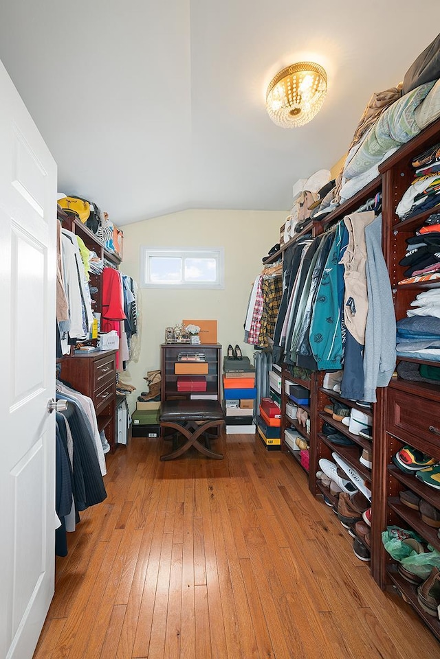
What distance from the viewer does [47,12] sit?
134 centimetres

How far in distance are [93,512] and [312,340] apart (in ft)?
5.73

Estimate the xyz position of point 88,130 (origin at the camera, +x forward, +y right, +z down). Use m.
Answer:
(2.09, -0.85, -1.29)

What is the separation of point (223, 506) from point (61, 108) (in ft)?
8.62

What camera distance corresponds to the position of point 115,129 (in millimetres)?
2158

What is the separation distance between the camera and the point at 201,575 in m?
1.54

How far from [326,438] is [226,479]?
0.90m

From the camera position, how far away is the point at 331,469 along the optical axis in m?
2.04

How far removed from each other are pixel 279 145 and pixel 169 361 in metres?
2.35

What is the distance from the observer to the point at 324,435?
217 centimetres

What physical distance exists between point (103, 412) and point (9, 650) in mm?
2164

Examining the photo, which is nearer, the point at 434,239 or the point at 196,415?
the point at 434,239

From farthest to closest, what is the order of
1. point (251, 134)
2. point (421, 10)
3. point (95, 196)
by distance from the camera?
point (95, 196) → point (251, 134) → point (421, 10)

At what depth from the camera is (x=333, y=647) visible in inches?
47.1

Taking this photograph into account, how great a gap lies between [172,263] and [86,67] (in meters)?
2.37

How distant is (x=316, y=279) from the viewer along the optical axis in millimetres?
1874

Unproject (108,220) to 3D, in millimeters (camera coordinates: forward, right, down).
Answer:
(3277, -1137, -1109)

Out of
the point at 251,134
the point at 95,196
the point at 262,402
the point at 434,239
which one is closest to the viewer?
the point at 434,239

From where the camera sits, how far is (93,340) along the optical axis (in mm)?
2885

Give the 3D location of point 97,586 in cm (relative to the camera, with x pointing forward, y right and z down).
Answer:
(147, -56, 117)

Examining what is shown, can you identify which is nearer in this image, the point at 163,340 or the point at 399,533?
the point at 399,533

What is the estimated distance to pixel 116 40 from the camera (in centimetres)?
155

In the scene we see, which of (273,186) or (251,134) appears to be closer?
(251,134)
